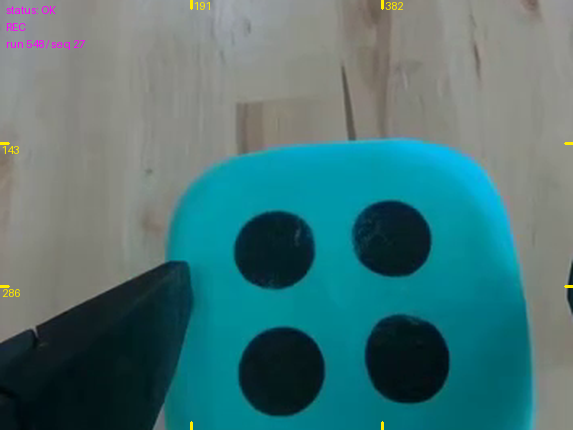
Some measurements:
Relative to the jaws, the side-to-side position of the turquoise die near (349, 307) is 9 mm to the left.
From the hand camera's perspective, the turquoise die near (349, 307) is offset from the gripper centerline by 4 mm down.
